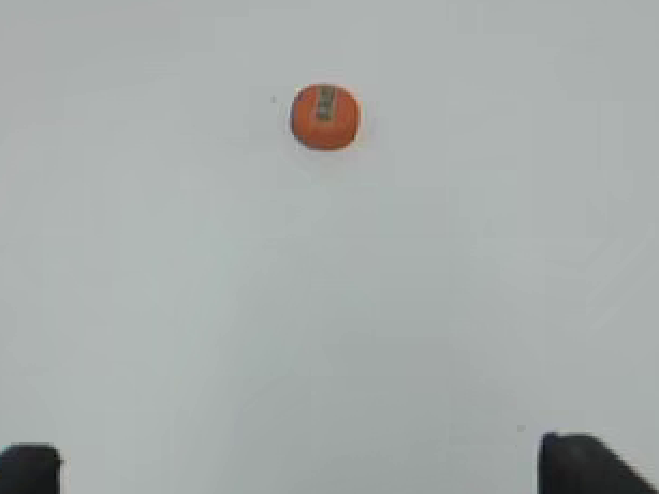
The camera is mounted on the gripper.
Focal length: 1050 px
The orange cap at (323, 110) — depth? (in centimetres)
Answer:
about 44 cm
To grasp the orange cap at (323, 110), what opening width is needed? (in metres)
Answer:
about 0.03 m
